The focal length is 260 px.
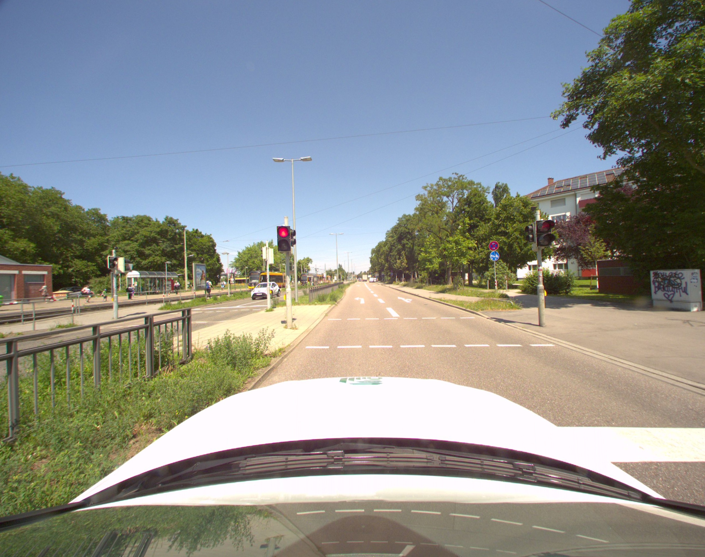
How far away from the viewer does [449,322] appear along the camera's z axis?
8692mm

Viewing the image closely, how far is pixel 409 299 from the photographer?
18218 mm

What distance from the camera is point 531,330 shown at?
7250mm

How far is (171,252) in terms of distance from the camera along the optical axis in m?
55.3

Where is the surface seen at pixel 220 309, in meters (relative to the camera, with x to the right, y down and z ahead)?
(-8.32, 1.94, 16.07)

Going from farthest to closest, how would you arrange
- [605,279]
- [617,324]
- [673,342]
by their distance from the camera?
1. [605,279]
2. [617,324]
3. [673,342]

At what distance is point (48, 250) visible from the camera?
50704 mm

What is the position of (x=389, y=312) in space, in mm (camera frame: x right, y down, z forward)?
(1426, 1529, 11621)

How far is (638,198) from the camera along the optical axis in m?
11.6

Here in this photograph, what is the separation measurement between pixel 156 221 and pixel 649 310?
72102mm

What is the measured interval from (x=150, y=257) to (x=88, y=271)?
85.8 ft

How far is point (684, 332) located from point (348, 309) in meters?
10.4

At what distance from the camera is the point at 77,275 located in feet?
196

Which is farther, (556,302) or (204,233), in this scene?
(204,233)

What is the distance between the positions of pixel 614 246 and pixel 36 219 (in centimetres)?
7487

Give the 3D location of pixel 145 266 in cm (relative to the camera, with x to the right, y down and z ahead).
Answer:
(-4065, -190, 5067)

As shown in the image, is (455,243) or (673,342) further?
(455,243)

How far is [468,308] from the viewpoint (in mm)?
11756

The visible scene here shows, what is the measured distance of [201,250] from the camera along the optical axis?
6439cm

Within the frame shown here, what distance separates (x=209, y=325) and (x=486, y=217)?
36668mm

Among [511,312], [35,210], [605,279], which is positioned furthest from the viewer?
[35,210]

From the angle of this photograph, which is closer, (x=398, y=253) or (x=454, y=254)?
(x=454, y=254)

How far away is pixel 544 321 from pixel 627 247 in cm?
748
